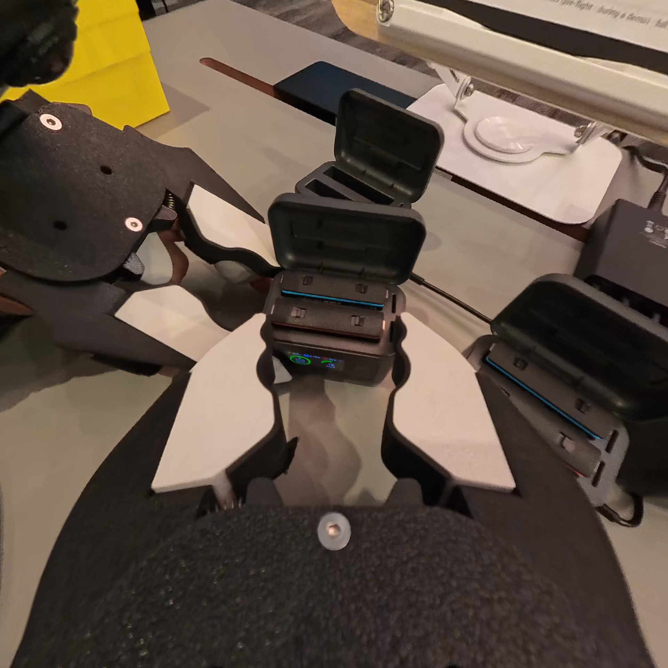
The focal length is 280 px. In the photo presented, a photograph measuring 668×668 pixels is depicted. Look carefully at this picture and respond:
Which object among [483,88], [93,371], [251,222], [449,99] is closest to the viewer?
[251,222]

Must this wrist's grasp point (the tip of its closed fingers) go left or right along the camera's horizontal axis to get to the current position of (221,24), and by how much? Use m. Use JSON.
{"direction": "left", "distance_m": 0.172}

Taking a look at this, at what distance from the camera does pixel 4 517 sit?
0.478 ft

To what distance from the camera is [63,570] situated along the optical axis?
48mm

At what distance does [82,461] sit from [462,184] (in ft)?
1.218

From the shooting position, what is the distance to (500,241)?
0.802ft

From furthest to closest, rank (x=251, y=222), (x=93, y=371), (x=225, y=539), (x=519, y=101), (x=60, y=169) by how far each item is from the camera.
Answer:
(x=519, y=101) → (x=93, y=371) → (x=251, y=222) → (x=60, y=169) → (x=225, y=539)

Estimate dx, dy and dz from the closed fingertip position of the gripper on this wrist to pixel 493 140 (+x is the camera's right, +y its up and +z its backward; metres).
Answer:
(0.165, 0.193, -0.147)

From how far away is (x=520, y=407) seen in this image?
12.5 centimetres

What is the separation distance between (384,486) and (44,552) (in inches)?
6.90

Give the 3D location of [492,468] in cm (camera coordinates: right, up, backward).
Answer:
(3.6, -3.0, -6.3)

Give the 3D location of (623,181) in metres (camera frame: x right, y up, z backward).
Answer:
(0.296, 0.156, -0.286)

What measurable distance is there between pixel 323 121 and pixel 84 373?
0.358m

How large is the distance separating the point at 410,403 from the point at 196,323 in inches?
4.12

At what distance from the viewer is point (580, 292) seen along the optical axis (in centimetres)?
11.0

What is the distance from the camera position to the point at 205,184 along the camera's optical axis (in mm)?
145

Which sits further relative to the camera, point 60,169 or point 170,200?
point 170,200

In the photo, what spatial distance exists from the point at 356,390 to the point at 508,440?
117 millimetres

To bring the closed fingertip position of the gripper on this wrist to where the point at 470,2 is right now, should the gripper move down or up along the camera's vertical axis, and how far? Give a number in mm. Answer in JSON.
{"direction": "up", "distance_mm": 201}

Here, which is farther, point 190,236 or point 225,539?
point 190,236

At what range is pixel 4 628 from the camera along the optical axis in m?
0.127

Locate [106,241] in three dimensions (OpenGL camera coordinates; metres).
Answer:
(-0.091, 0.037, -0.112)

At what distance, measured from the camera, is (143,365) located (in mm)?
174

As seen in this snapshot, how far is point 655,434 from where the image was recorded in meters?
0.138

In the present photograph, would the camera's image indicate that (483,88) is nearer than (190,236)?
No

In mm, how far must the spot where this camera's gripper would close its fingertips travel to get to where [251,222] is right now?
73

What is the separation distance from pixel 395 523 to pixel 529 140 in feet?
1.288
